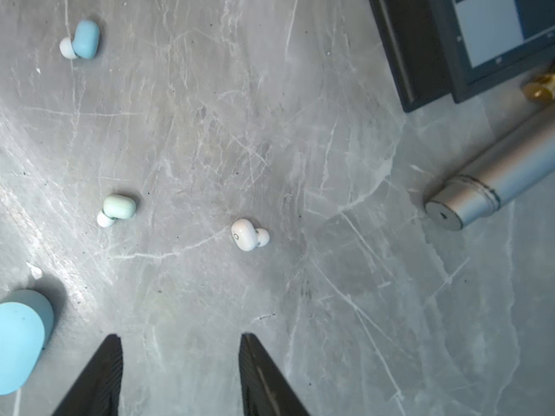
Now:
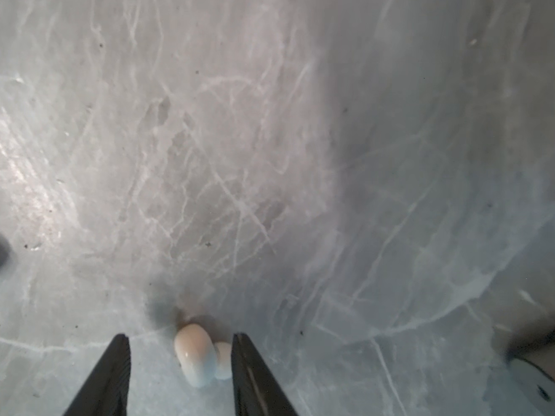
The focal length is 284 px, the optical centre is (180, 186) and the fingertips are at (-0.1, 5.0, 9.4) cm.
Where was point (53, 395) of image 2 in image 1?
[169, 289]
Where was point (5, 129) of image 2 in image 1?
[136, 136]
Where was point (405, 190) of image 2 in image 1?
[325, 124]
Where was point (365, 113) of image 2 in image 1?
[293, 93]
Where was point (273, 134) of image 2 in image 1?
[254, 111]
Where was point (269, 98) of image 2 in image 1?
[248, 96]
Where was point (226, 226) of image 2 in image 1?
[243, 161]
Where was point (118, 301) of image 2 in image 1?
[197, 216]
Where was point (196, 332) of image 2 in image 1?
[243, 222]
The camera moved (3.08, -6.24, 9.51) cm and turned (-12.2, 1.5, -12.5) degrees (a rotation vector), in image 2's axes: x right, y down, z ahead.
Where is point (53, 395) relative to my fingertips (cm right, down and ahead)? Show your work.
Same point in image 1: (169, 289)
Lens distortion: small
Without the rotation = (169, 289) rotated by (12.2, -1.5, 12.5) degrees = (148, 220)
Shift in y = 220 - 395 = -175 px
Pixels from centre = 220 - 186 = 34 px
Depth = (focal length * move down - pixels from centre * move ahead) / shift = (284 * (-6.24) - 34 * 9.51) / (-175) = (-1772.16 - 323.34) / (-175) = -2095.5 / (-175) = 12.0 cm
Right of the camera ≈ -5.4 cm
Down from the camera ≈ 8.3 cm
From the fingertips = (right, down, depth) - fingertips = (-5.4, 8.3, 12.0) - (-0.1, 5.0, 9.4) = (-5.3, 3.3, 2.6) cm
Between the fingers? no
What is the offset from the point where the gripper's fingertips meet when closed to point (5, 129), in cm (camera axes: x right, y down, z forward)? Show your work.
Same point in image 1: (136, 136)
Lens distortion: small
Without the rotation = (136, 136) rotated by (12.2, -1.5, 12.5) degrees = (145, 60)
Shift in x = 145 - 5 = 140 px
Pixels from centre = 145 - 180 = -35 px
Depth = (focal length * move right - pixels from centre * move ahead) / shift = (284 * 3.08 - (-35) * 9.51) / 140 = (874.72 - (-332.85)) / 140 = 1207.57 / 140 = 8.6 cm
Right of the camera = (x - centre x) * depth / focal length = (5 - 180) * 8.6 / 284 = -5.3 cm
Down from the camera = (y - centre y) * depth / focal length = (129 - 186) * 8.6 / 284 = -1.7 cm
From the fingertips = (right, down, depth) - fingertips = (-5.3, -1.7, 8.6) - (-0.1, 5.0, 9.4) = (-5.2, -6.7, -0.8) cm
Between the fingers? no
